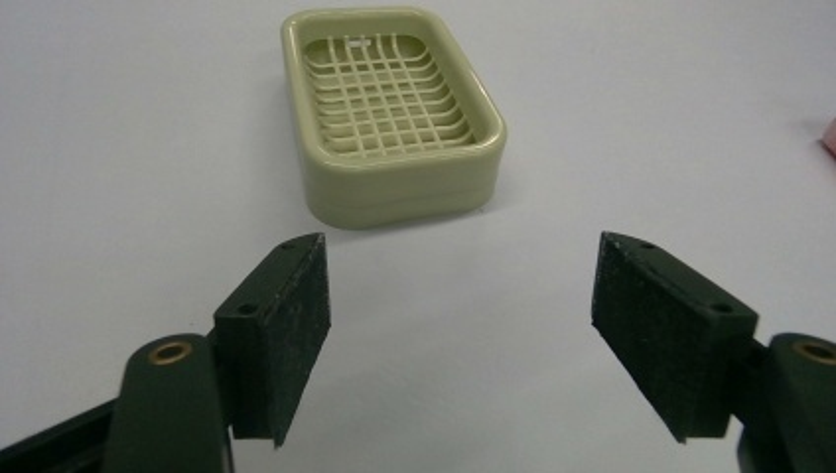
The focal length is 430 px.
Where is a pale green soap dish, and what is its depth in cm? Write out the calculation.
Location: (401, 133)
Opposite edges: (299, 125), (488, 95)
Apparent size = sqrt((488 - 299)^2 + (125 - 95)^2) = 191 px
True size: about 8.4 cm
Depth = focal length * true size / apparent size = 430 * 8.4 / 191 = 18.9 cm
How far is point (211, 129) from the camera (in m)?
0.211
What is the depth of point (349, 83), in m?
0.223
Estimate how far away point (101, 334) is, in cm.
14.6
